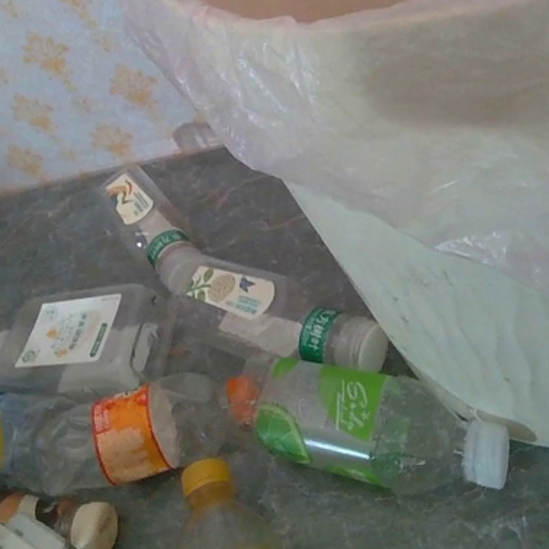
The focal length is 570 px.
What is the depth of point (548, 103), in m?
0.114
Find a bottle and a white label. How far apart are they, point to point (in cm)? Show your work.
Bottle: at (376, 429), depth ~ 30.7 cm
White label: at (68, 334), depth ~ 45.9 cm
Difference in the image plane ~ 22.5 cm
Depth difference = 45.9 - 30.7 = 15.2 cm
Straight-line distance = sqrt(difference in the image plane**2 + depth difference**2) = sqrt(22.5**2 + 15.2**2) = 27.2 cm
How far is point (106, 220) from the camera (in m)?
0.630
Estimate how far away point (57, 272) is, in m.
0.602
